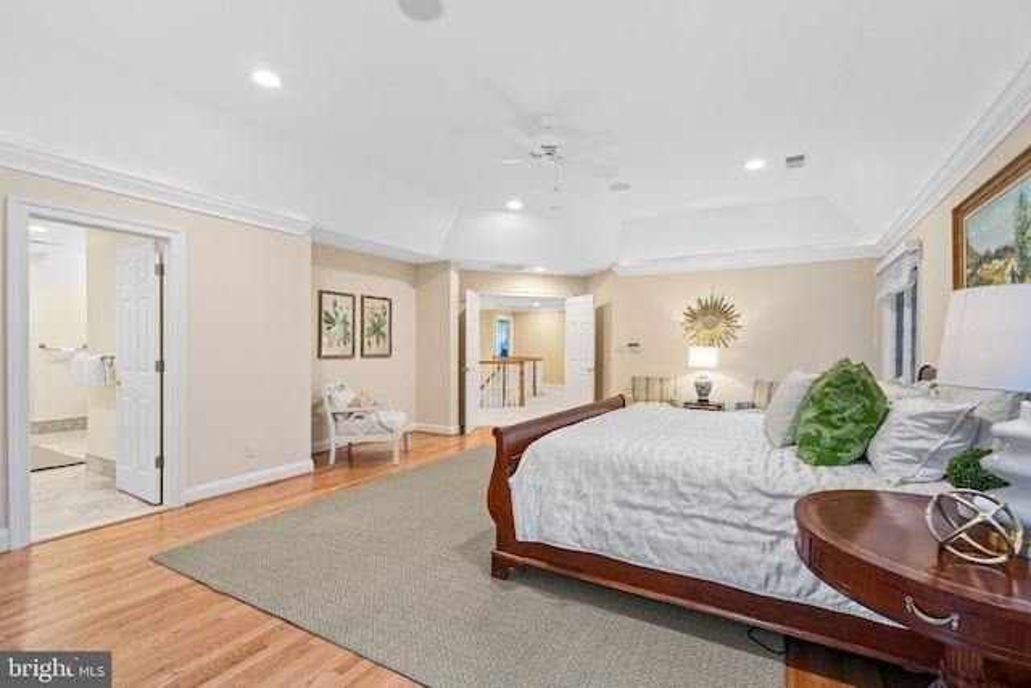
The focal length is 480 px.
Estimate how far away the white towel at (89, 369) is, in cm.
418.8
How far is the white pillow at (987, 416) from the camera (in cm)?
177.8
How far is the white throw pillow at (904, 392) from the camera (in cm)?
252.1
